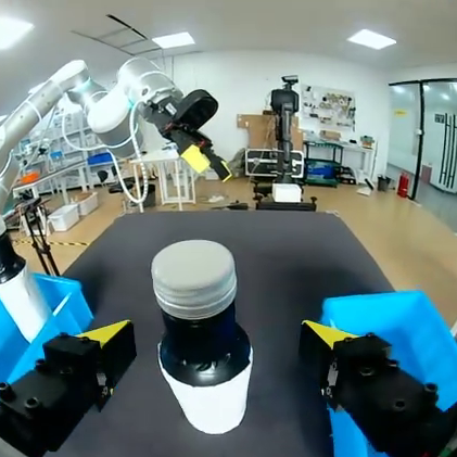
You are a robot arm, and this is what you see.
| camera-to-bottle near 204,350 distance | 0.110 m |
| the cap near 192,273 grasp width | 0.037 m |
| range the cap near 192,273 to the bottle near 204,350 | 0.044 m |
